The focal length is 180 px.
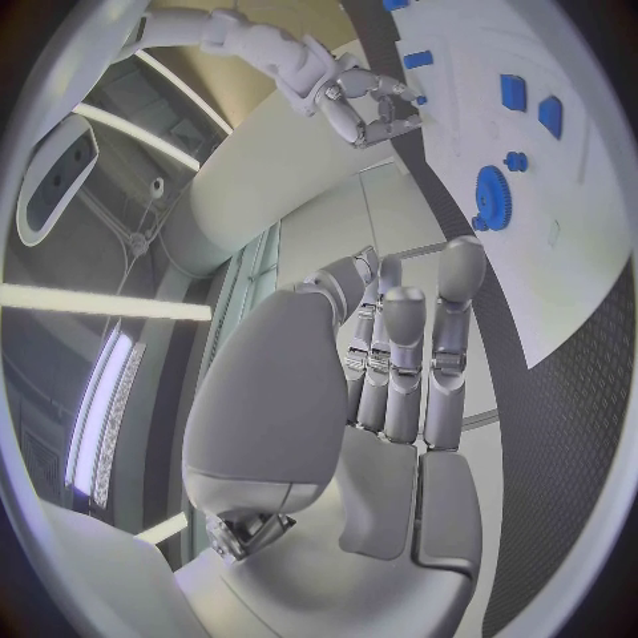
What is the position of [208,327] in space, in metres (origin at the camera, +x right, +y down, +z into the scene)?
(-1.047, 0.047, 1.485)

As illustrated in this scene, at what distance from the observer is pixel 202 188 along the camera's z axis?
1.013 m

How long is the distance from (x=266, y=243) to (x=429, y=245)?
1.877m

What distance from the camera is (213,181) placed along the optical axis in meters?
0.985

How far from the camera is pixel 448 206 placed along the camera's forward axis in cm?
26.8

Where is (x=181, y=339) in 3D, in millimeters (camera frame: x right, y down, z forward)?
(-1417, 149, 1513)

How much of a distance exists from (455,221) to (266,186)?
113.6cm

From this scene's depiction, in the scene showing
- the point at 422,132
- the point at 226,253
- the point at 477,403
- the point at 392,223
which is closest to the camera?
the point at 422,132

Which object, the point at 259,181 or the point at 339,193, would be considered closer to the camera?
the point at 259,181

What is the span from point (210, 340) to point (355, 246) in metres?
1.403

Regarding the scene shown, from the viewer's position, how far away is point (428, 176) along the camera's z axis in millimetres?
310

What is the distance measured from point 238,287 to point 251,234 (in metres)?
0.756

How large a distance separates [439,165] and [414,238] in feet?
3.105

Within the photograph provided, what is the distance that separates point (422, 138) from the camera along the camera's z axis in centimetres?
26.5

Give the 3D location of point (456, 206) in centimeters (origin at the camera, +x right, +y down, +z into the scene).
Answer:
(23.4, -15.9, 23.9)

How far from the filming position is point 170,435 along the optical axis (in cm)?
117.4

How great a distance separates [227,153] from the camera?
3.057 ft

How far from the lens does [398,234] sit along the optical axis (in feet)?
3.735

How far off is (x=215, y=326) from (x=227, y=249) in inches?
22.98

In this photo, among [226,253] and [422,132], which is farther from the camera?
[226,253]

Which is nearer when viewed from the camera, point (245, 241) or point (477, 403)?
point (477, 403)

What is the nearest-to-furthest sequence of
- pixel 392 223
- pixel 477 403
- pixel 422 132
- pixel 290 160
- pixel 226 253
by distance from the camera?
pixel 422 132, pixel 477 403, pixel 290 160, pixel 392 223, pixel 226 253

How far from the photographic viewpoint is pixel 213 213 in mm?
1160
